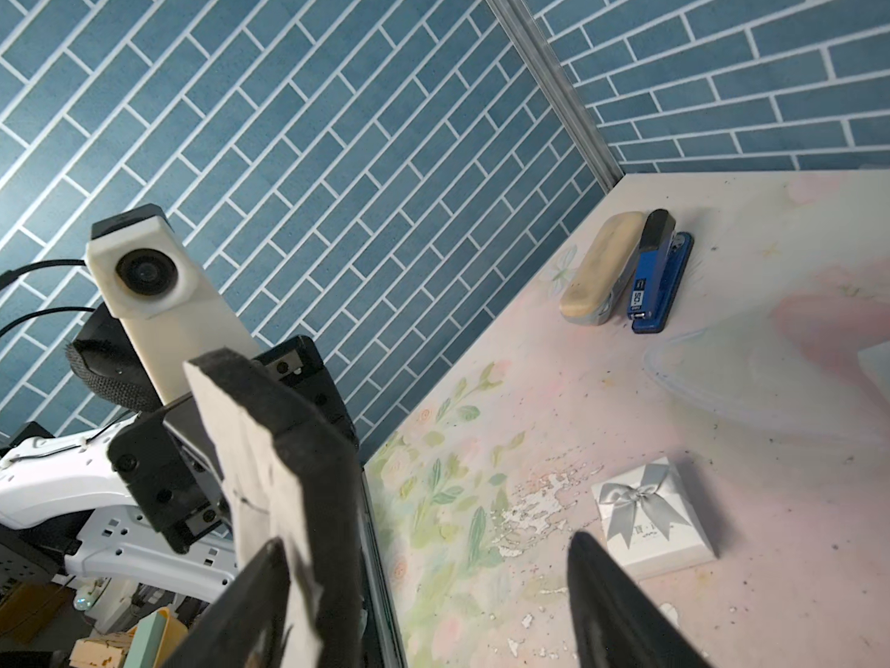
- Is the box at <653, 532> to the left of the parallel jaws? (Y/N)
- N
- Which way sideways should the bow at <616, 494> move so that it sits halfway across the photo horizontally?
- left
